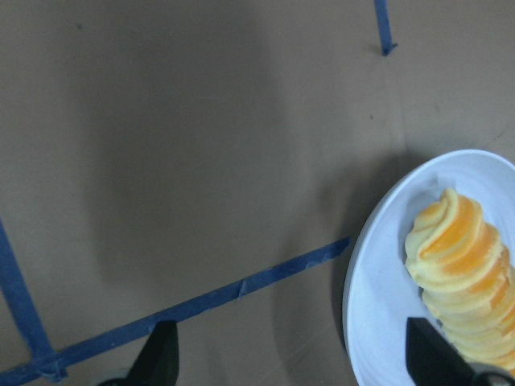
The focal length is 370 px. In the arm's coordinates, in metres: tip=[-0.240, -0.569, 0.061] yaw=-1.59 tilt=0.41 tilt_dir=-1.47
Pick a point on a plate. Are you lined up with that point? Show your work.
Plate: pixel (381, 293)
Spot straight below the gripper: (238, 287)
Gap right in the picture ≈ 0.103 m
Gap up in the picture ≈ -0.019 m
Picture right, in the arm's axes = (cos(yaw), sin(yaw)) = (cos(-1.59), sin(-1.59)) = (-0.019, -1.000)
Picture up, in the arm's axes = (-sin(yaw), cos(yaw)) = (1.000, -0.019)
Move = gap right × picture right + gap up × picture up = 0.103 × (-0.019, -1.000) + (-0.019) × (1.000, -0.019) = (-0.021, -0.103) m
New position = tip + move = (-0.240, -0.569) + (-0.021, -0.103) = (-0.261, -0.672) m
Distance to move = √((-0.021)² + (-0.103)²) = 0.105 m
Lined up (within 0.02 m)? 0.105 ≥ 0.02, so no
